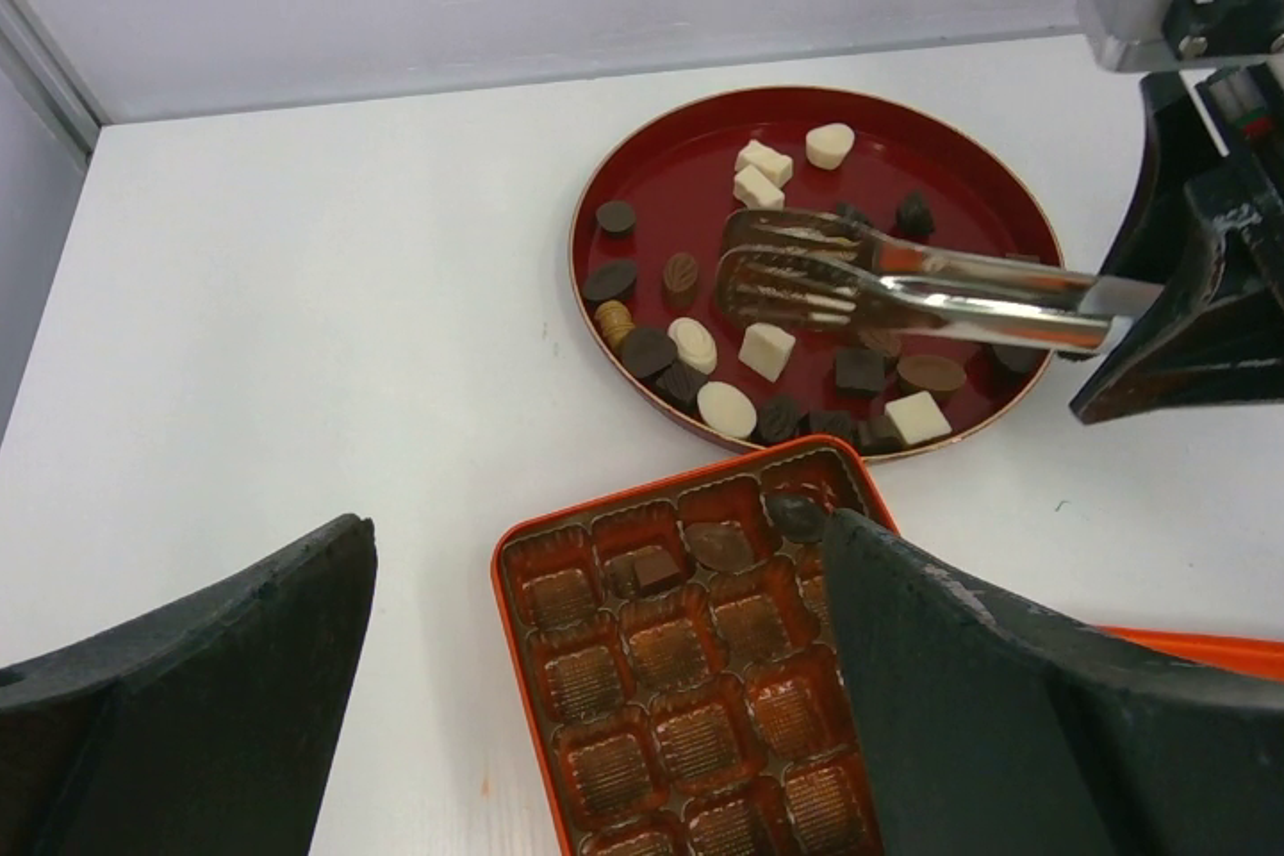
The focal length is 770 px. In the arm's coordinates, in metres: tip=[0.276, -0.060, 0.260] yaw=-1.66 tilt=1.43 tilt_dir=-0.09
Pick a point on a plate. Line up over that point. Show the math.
Plate: pixel (669, 170)
Spot straight below the gripper: (621, 741)
Error right in the image ≈ 0.041 m
Error up in the image ≈ 0.372 m
Image right, in the arm's axes = (cos(yaw), sin(yaw)) = (cos(-1.66), sin(-1.66)) = (-0.089, -0.996)
Image up, in the arm's axes = (-sin(yaw), cos(yaw)) = (0.996, -0.089)
Move = error right × image right + error up × image up = 0.041 × (-0.089, -0.996) + 0.372 × (0.996, -0.089) = (0.367, -0.074) m
Goal = tip + move = (0.276, -0.060) + (0.367, -0.074) = (0.643, -0.134) m
Length of the move = √(0.367² + (-0.074)²) = 0.374 m
Already lined up (within 0.02 m)? 0.374 ≥ 0.02, so no
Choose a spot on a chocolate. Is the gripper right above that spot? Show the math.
Chocolate: pixel (612, 280)
Spot straight below the gripper: (621, 741)
Error right in the image ≈ 0.000 m
Error up in the image ≈ 0.265 m
Image right, in the arm's axes = (cos(yaw), sin(yaw)) = (cos(-1.66), sin(-1.66)) = (-0.089, -0.996)
Image up, in the arm's axes = (-sin(yaw), cos(yaw)) = (0.996, -0.089)
Move = error right × image right + error up × image up = 0.000 × (-0.089, -0.996) + 0.265 × (0.996, -0.089) = (0.264, -0.024) m
Goal = tip + move = (0.276, -0.060) + (0.264, -0.024) = (0.540, -0.084) m
Length of the move = √(0.264² + (-0.024)²) = 0.265 m
Lined up (within 0.02 m)? 0.265 ≥ 0.02, so no
